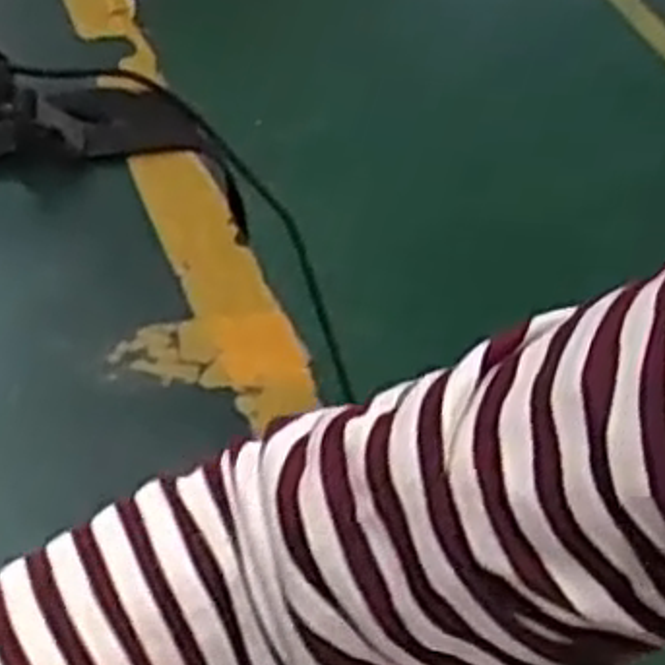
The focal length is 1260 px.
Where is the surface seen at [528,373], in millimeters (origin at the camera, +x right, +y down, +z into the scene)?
(50, 10, 327)

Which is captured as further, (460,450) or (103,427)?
(103,427)

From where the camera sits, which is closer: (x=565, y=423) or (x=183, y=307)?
(x=565, y=423)

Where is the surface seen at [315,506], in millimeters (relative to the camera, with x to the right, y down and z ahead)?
(-5, 47, 339)

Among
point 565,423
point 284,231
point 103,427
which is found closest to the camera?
point 565,423

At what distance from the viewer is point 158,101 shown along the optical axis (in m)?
0.725

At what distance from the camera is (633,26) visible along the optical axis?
8.496 feet

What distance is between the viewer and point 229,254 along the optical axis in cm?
65.3

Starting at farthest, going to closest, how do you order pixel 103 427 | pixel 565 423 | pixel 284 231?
pixel 284 231 > pixel 103 427 > pixel 565 423

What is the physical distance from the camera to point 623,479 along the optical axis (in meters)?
0.293

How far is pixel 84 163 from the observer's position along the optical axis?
27.07 inches

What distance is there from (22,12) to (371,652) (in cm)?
68.5

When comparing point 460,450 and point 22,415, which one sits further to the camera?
point 22,415

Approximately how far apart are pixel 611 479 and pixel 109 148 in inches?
18.24

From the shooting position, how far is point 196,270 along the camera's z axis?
2.091ft

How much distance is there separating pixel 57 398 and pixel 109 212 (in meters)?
0.134

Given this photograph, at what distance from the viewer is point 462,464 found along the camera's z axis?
12.73 inches

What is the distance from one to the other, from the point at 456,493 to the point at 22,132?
0.430m

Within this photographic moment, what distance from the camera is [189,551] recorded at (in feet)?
1.200

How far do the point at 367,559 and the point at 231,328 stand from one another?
0.931ft

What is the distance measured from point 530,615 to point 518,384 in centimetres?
6.0

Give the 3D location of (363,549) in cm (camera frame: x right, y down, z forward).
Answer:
(0.8, 5.8, 34.0)

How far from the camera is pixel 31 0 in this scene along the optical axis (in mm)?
904
